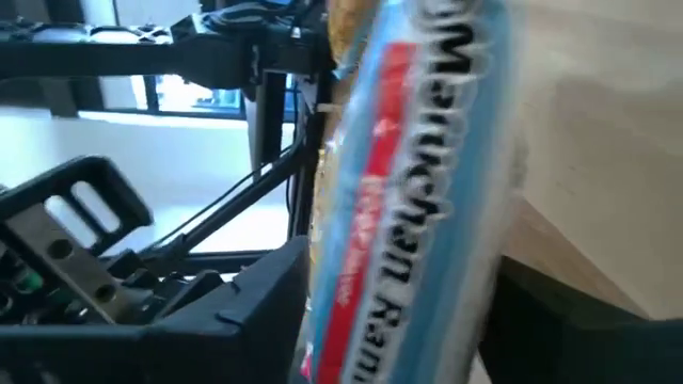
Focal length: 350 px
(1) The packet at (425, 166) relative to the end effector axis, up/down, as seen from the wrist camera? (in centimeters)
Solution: up 3.8 centimetres
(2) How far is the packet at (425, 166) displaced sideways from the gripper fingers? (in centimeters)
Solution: right 0.3 centimetres
